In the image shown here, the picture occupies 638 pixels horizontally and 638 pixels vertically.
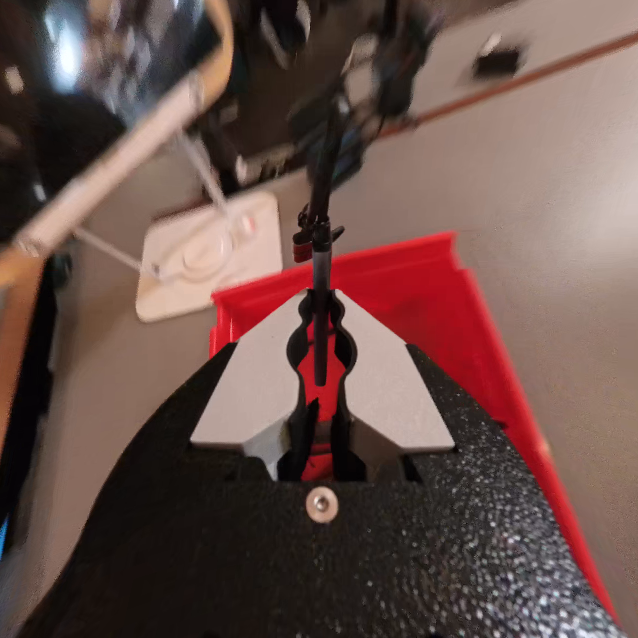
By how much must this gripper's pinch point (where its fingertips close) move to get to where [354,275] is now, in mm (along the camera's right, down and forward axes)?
(32, -25, 92)

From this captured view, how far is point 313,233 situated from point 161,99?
0.802ft

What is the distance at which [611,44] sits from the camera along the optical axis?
36.3cm

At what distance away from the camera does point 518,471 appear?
0.06 m

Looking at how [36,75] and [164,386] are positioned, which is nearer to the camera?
[36,75]

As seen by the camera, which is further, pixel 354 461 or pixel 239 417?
pixel 354 461

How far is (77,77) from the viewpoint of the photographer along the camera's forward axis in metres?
0.20

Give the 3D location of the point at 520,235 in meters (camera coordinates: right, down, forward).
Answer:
(0.229, -0.094, 0.303)

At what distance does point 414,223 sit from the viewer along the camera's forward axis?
1.115ft

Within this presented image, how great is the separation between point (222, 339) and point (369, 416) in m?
0.19

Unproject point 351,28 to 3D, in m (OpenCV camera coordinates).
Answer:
(0.204, -1.850, 1.706)

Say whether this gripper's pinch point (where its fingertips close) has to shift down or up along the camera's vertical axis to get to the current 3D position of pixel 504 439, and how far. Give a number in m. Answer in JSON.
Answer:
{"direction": "down", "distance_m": 0.045}

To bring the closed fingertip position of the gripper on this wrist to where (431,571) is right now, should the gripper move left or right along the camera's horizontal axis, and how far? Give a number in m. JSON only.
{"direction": "right", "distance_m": 0.018}

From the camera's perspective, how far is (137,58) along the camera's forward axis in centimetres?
22.0

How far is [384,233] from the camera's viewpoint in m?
0.34

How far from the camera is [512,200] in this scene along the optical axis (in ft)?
1.05

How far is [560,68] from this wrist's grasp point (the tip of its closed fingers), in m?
0.51

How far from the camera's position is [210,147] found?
45.9 centimetres

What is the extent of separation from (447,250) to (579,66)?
1.322 feet

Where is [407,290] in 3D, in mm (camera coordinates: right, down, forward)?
(92, -30, 278)

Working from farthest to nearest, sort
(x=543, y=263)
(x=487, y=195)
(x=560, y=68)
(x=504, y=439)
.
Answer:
(x=560, y=68), (x=487, y=195), (x=543, y=263), (x=504, y=439)

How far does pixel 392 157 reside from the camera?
1.259 ft

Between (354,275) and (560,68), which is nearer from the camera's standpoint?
(354,275)

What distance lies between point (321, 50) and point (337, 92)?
1961mm

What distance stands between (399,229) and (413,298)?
0.10 m

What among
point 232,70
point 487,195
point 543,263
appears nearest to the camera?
point 543,263

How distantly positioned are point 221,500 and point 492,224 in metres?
0.38
